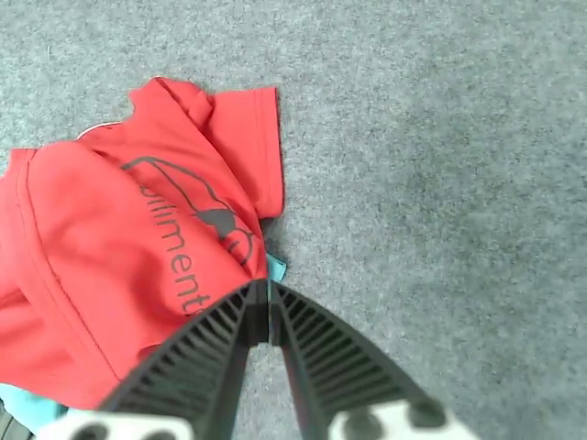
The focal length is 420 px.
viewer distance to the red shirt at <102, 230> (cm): 22.7
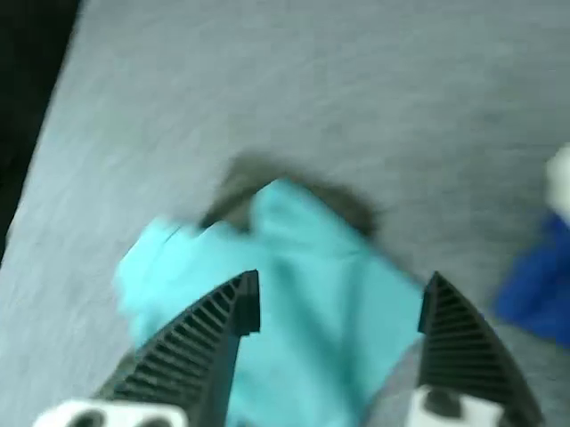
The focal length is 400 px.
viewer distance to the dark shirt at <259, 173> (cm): 33.1
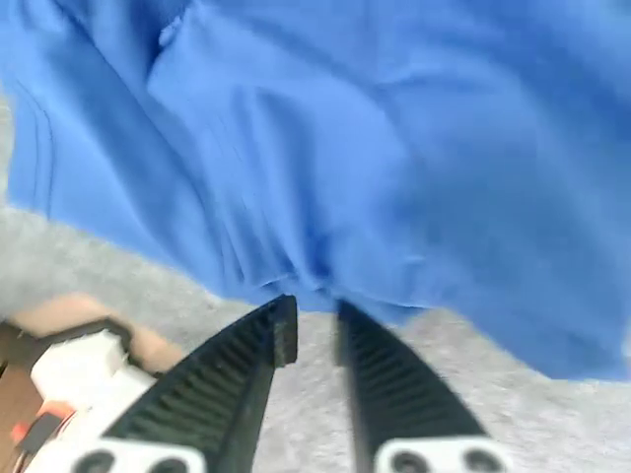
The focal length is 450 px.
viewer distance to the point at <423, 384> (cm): 9.7
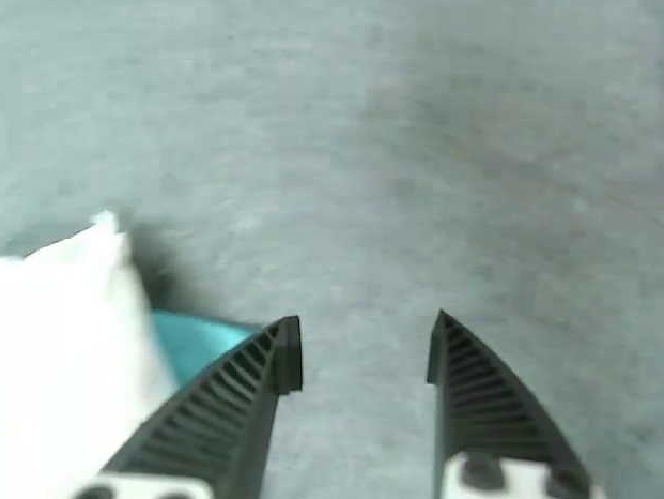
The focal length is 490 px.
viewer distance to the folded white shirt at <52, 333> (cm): 21.4
